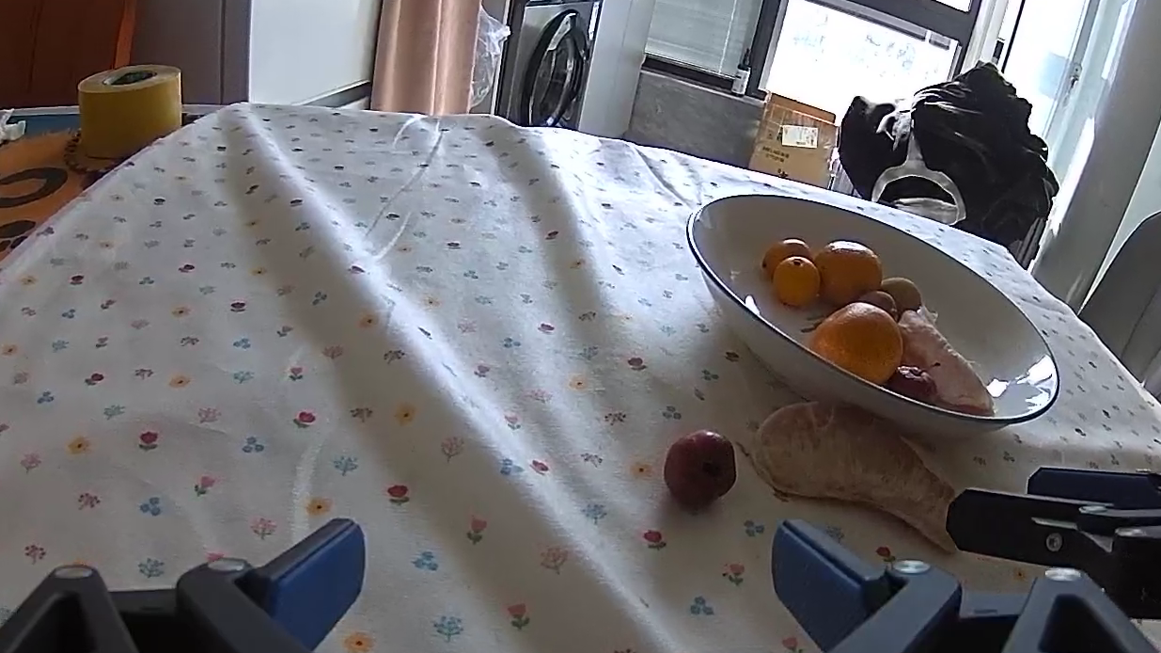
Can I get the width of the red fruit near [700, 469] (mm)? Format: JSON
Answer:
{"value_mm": 27}
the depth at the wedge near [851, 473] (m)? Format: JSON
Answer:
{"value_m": 0.245}
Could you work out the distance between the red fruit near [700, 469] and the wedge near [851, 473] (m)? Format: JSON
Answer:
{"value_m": 0.064}
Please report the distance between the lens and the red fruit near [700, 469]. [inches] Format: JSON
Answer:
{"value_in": 9.0}
